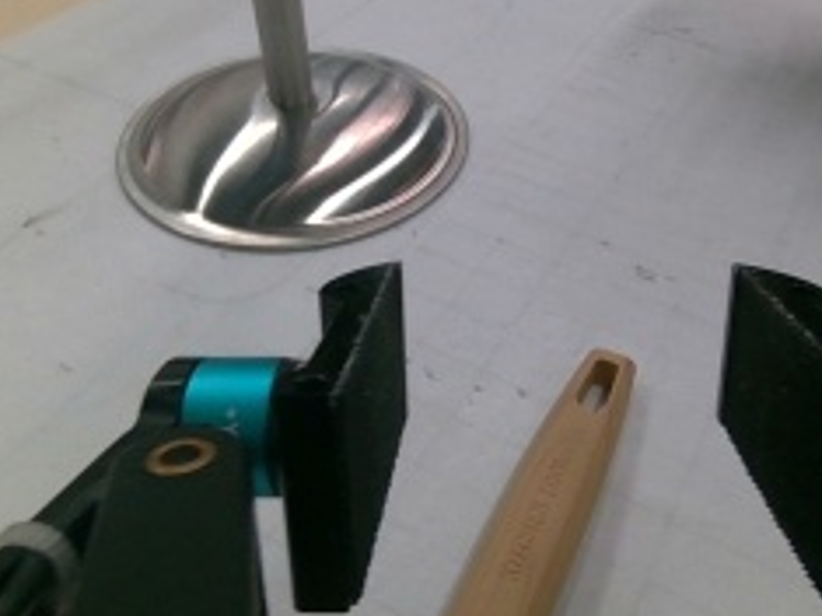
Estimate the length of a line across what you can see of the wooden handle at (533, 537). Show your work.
Physical size ≈ 2.3 cm
Edge pixels: (490, 516), (575, 557)
Size in pixels = √((575 - 490)² + (557 - 516)²) = 94 px
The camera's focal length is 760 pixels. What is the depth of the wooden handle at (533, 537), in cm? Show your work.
Distance = focal length · physical size / size in pixels = 760 · 2.3 / 94 = 18.6 cm
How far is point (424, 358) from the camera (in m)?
0.25
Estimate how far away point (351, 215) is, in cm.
29.1
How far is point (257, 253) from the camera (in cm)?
27.8
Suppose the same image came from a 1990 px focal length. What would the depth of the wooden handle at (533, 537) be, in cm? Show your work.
Distance = focal length · physical size / size in pixels = 1990 · 2.3 / 94 = 48.7 cm
